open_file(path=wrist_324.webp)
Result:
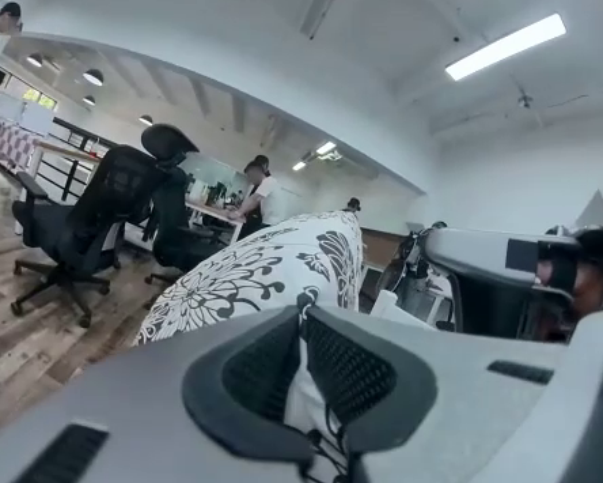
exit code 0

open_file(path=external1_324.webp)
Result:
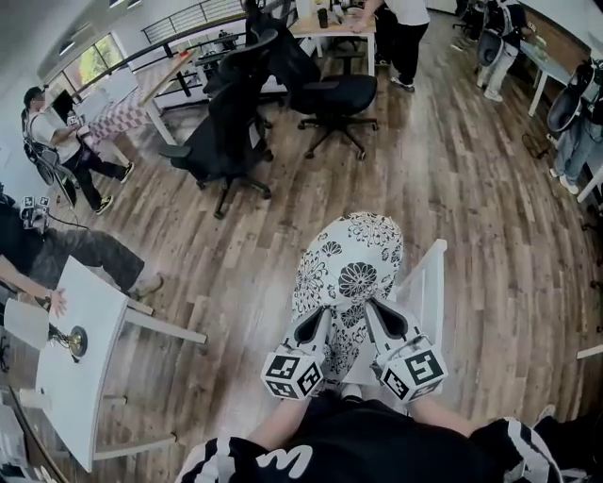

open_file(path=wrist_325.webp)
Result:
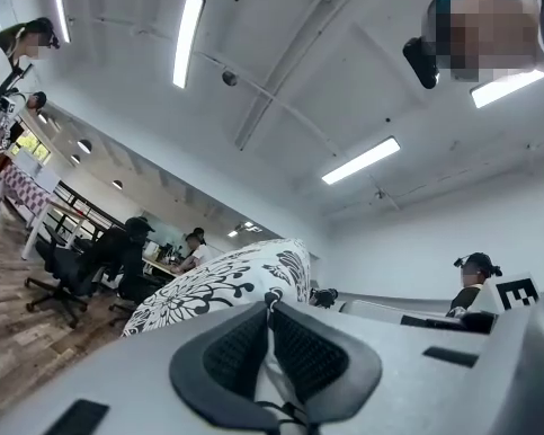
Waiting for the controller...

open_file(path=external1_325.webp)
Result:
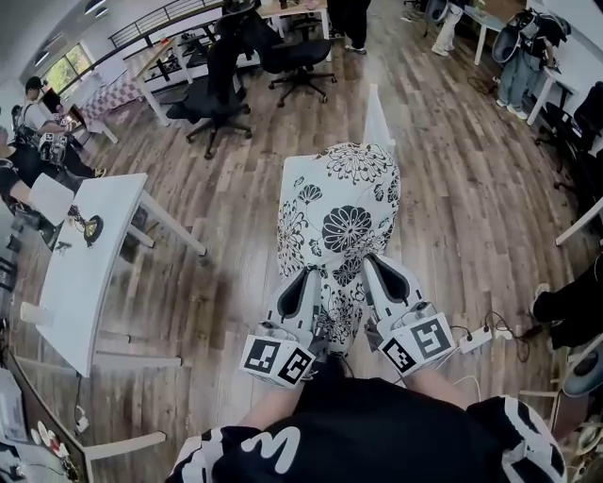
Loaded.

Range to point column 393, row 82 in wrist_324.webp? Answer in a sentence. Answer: Seen from the camera, point column 393, row 82 in wrist_324.webp lies at a depth of 2.32 m.
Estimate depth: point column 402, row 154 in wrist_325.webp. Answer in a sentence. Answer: The camera's distance to point column 402, row 154 in wrist_325.webp comes out to 2.10 m.
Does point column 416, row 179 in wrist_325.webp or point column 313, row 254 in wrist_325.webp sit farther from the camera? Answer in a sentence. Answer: For point column 416, row 179 in wrist_325.webp versus point column 313, row 254 in wrist_325.webp, the deeper object is point column 313, row 254 in wrist_325.webp.
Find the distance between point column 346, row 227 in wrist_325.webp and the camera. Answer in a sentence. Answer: The distance between the lens and point column 346, row 227 in wrist_325.webp is 3.60 m.
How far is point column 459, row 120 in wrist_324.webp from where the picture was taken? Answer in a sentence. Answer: Point column 459, row 120 in wrist_324.webp lies at roughly 2.19 m from the camera.
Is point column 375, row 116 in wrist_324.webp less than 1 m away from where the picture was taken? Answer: no
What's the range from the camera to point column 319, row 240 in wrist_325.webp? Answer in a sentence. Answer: The camera is separated from point column 319, row 240 in wrist_325.webp by 3.78 m.
